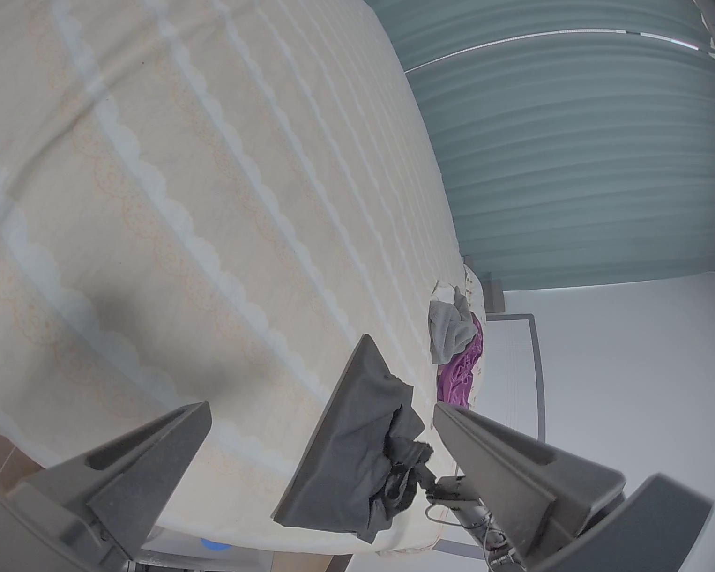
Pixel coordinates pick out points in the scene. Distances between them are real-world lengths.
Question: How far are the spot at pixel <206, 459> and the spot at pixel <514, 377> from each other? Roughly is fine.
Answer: 162 centimeters

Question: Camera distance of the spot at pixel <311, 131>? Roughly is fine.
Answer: 24 centimeters

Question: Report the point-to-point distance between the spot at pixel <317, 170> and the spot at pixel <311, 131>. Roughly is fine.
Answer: 5 centimeters

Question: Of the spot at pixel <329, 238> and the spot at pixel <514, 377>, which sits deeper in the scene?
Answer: the spot at pixel <514, 377>

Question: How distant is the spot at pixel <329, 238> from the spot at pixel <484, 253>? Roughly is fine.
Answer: 179 centimeters

